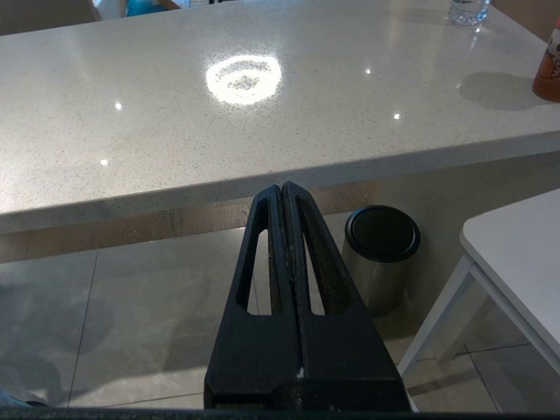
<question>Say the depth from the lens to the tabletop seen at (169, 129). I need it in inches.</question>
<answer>Roughly 21.0 in.</answer>
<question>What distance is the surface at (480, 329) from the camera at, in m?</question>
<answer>Approximately 1.143 m.</answer>
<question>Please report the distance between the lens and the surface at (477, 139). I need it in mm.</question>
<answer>Estimated at 488 mm.</answer>
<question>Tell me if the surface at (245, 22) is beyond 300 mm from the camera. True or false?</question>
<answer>true</answer>
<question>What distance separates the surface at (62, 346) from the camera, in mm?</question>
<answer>Depth: 1141 mm.</answer>
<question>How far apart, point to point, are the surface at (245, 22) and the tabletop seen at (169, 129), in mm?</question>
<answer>Approximately 363 mm.</answer>
